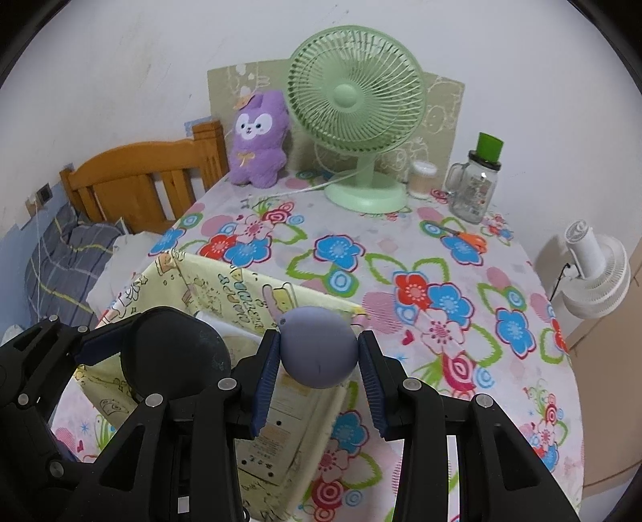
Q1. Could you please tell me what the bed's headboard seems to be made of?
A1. Wood

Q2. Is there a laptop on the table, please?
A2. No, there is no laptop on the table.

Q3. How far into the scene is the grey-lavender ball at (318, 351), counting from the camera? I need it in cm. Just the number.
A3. 11.3

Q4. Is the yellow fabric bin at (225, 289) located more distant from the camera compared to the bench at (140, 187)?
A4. no

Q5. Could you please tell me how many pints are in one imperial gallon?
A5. Eight pints

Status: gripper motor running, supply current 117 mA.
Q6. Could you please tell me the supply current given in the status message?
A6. The supply current is 117 mA.

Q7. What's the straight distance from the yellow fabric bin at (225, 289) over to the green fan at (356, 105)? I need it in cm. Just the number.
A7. 28.4

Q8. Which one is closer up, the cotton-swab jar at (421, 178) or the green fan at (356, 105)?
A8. green fan

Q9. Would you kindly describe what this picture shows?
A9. A black gripper holds a round greyish ball above a pale yellow bin on a table with a floral cloth, with a green fan, a purple plush toy and a jar further back and a bed off to the left.

